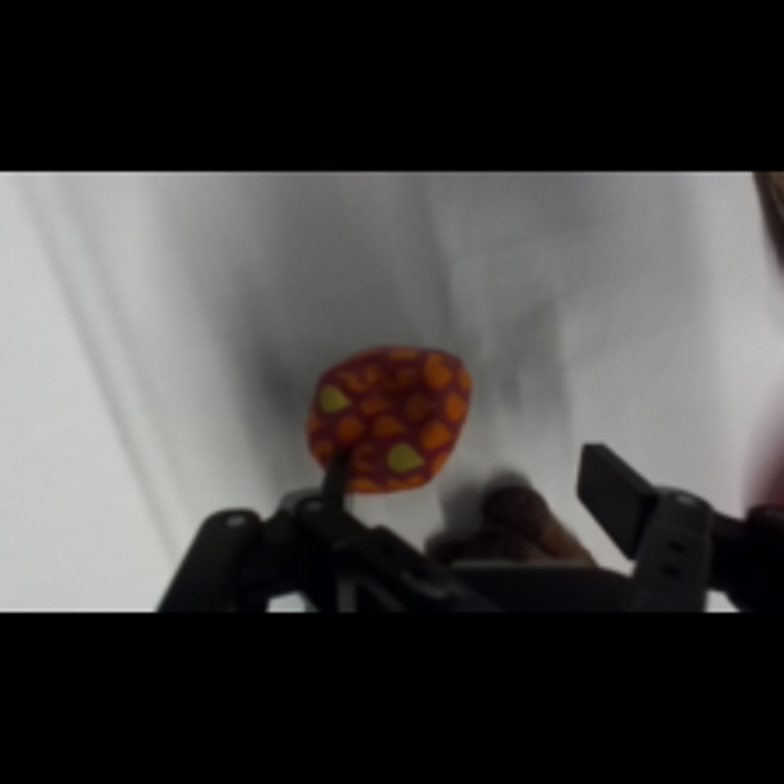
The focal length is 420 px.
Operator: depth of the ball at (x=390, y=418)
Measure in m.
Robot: 0.159 m
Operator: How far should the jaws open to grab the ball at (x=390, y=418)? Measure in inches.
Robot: 2.3 in
